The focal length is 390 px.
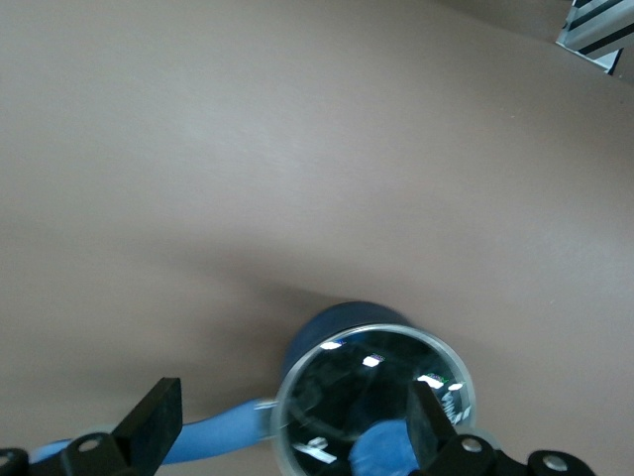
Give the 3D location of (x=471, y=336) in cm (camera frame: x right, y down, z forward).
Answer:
(16.4, 10.3, 41.6)

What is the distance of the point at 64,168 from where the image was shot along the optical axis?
354mm

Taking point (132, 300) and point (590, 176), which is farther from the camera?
point (590, 176)

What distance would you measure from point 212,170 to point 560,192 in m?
0.363

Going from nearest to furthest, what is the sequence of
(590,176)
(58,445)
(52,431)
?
(58,445) → (52,431) → (590,176)

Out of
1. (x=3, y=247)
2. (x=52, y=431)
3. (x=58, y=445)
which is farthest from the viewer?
(x=52, y=431)

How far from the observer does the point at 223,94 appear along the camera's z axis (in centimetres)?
36.2

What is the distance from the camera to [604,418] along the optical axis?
1.459 feet

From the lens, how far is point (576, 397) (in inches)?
17.23

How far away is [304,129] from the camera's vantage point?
1.227 feet

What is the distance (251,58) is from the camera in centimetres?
36.1

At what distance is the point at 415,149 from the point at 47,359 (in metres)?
0.418

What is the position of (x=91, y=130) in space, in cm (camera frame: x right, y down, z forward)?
(-21.2, -10.4, 35.3)

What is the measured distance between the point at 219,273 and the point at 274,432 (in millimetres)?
155

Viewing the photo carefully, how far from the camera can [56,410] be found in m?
0.377

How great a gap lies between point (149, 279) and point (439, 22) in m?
0.380

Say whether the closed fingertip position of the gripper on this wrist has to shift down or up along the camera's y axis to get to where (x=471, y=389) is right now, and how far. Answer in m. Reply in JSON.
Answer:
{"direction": "down", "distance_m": 0.064}

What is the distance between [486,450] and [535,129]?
387 millimetres

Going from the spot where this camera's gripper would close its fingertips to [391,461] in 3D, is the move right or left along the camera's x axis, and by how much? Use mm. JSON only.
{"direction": "right", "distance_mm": 61}

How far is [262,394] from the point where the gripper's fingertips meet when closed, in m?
0.258

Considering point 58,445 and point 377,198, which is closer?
point 58,445

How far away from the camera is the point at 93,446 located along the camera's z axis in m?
0.102

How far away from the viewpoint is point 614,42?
14.10 inches

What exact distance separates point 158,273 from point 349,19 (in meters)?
0.307

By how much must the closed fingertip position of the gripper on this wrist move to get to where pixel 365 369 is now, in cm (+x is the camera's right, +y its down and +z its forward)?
(4.7, 4.1, 14.8)

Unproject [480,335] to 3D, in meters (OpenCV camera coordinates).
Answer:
(0.176, 0.102, 0.417)

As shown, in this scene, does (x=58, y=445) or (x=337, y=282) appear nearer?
(x=58, y=445)
